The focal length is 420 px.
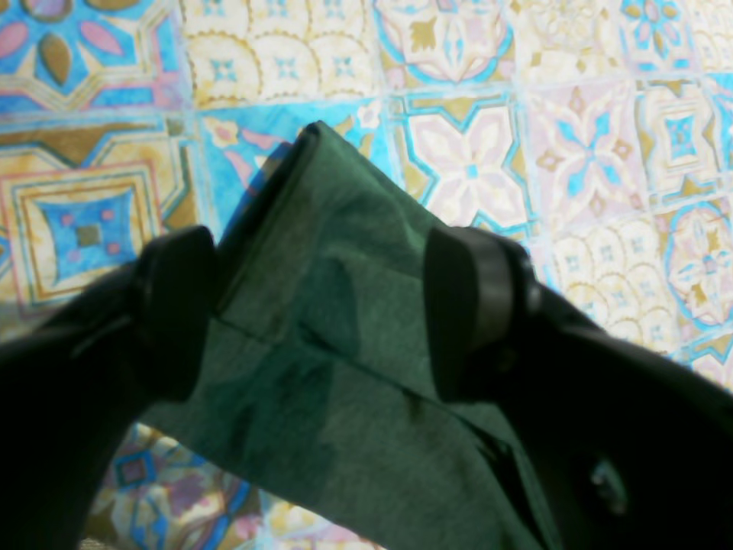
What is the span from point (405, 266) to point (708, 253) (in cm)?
25.8

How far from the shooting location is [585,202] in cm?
26.0

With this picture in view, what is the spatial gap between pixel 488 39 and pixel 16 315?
26.0cm

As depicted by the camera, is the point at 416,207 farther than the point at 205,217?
Yes

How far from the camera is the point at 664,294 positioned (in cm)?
28.2

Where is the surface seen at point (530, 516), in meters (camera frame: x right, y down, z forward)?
(0.076, 0.113, 0.200)

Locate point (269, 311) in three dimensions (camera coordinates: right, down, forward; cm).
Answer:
(-3.4, 1.3, 14.3)

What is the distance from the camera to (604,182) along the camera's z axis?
26.8cm

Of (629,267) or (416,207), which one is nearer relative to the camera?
(416,207)

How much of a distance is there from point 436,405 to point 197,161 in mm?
145

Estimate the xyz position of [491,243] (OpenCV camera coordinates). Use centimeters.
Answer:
(2.3, -0.6, 8.1)

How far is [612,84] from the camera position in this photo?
10.92 inches

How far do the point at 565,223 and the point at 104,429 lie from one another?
0.824 ft

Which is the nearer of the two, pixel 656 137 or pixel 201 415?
pixel 201 415

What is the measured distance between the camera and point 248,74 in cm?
17.9

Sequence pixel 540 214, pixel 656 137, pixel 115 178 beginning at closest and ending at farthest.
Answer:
pixel 115 178, pixel 540 214, pixel 656 137

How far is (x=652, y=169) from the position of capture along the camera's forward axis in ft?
0.94

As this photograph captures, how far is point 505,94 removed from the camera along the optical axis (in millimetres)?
240

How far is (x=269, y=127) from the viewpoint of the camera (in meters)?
0.18

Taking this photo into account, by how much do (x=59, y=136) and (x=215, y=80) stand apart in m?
0.07

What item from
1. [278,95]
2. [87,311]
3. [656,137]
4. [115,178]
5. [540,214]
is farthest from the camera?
[656,137]

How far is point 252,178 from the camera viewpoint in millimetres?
176

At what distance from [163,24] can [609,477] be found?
206 millimetres
